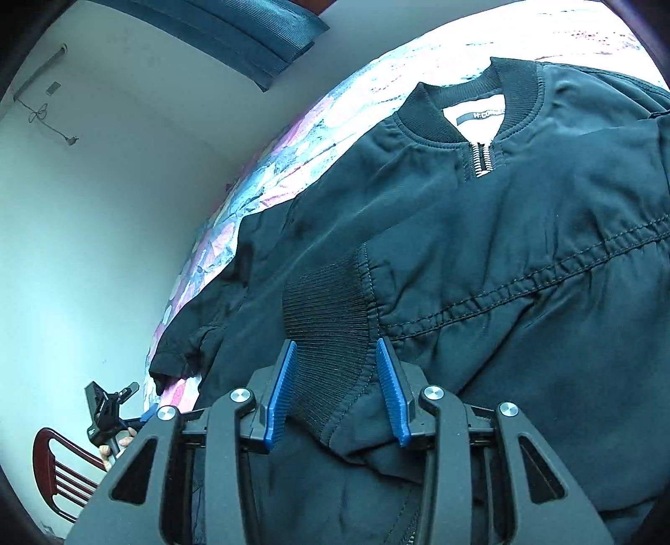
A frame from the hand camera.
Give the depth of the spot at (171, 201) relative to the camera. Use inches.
Depth: 37.4 inches.
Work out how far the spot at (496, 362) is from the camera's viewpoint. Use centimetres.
8.7 centimetres.
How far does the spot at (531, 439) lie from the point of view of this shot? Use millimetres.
I'd say 47 millimetres.
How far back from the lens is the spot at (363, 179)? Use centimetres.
I'd estimate 22.1 centimetres.
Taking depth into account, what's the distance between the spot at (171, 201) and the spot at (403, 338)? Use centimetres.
Close to 119.5 centimetres.
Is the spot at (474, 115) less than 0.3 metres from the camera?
yes
